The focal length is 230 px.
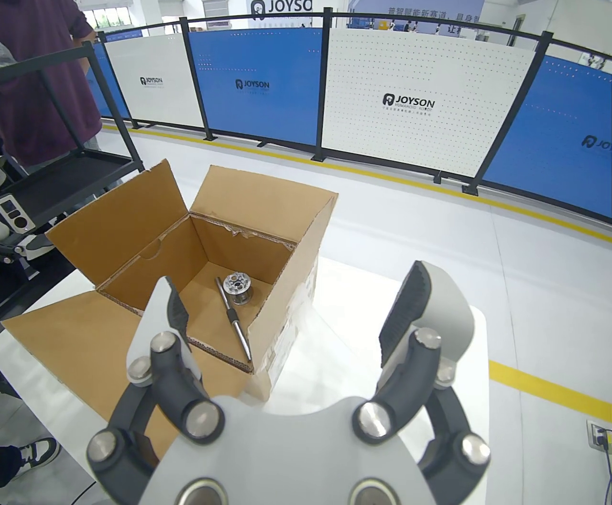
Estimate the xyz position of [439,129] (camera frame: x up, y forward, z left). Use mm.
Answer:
(1049, 1812, -1180)

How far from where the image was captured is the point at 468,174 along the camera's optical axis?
1.955 metres

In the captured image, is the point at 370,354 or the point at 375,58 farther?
the point at 375,58

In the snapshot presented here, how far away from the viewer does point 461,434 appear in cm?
6.5

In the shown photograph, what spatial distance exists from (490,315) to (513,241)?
74.8 centimetres

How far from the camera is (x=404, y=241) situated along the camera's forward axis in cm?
154.8

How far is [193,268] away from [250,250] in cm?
17.1

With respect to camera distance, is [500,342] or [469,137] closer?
[500,342]

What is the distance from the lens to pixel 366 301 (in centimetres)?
52.3

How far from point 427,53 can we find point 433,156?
79.6 cm

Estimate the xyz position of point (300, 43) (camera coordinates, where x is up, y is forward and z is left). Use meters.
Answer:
(1.709, 1.730, -0.023)

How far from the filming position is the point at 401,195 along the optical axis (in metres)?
1.904

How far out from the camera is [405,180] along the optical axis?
207.9 centimetres

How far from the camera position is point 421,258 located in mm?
1451

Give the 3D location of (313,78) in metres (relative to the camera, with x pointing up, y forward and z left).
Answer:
(1.514, 1.874, -0.133)

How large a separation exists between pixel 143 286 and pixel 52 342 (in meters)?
0.201

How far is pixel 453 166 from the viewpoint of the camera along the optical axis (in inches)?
77.67

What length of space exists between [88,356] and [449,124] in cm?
241.4

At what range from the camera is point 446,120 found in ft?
5.742

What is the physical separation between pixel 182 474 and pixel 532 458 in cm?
140.3

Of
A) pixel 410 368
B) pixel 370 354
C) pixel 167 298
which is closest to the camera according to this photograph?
pixel 410 368

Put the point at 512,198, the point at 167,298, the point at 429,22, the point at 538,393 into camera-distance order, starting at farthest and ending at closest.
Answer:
the point at 512,198, the point at 429,22, the point at 538,393, the point at 167,298

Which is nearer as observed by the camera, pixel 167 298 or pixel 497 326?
pixel 167 298
